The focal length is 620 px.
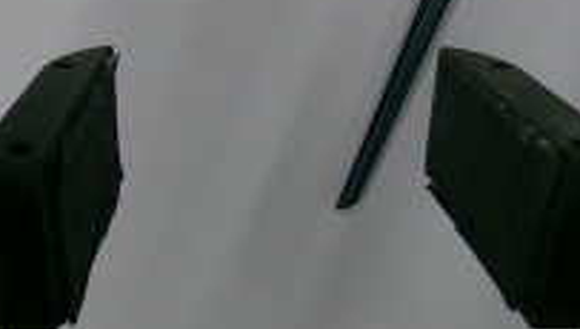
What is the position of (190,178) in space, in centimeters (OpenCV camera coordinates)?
(-3.3, 0.4, 20.6)

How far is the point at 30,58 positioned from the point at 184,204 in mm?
76

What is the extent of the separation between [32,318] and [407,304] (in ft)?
0.450

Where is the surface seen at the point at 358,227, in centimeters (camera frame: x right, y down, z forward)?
(2.1, 1.9, 19.7)

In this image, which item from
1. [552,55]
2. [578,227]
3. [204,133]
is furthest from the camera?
[204,133]

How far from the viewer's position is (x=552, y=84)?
6.98 inches

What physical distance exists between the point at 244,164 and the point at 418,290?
0.065 m

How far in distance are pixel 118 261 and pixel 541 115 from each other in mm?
166

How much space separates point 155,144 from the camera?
0.676 feet

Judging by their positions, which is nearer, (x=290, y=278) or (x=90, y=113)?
(x=90, y=113)

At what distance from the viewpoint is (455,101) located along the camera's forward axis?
4.07 inches

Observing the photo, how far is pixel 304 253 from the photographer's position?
202 millimetres

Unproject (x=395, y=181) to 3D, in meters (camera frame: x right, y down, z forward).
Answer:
(0.031, 0.005, 0.192)

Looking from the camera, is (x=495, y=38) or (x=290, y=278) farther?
(x=290, y=278)

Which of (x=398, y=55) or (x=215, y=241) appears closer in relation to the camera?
(x=398, y=55)

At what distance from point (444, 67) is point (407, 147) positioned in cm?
8.3

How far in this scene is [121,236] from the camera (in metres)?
0.215

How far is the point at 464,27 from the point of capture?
179 millimetres

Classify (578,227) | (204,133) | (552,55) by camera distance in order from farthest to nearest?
(204,133) → (552,55) → (578,227)

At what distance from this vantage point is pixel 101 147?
0.317 ft

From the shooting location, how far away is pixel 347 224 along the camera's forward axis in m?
0.197

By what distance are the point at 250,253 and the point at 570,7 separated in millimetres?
120

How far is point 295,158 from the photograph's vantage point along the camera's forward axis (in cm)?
19.7
